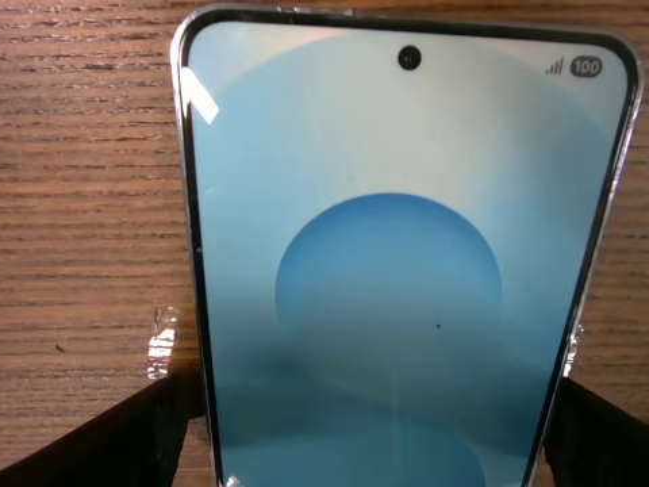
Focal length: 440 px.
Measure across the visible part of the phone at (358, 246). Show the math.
True size ~ 7.1 cm
Opposite edges: (191, 246), (595, 246)
Size in the image = 595 - 191 = 404 px
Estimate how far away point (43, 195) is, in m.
0.080
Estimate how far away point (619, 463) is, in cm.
6.9
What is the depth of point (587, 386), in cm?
9.7
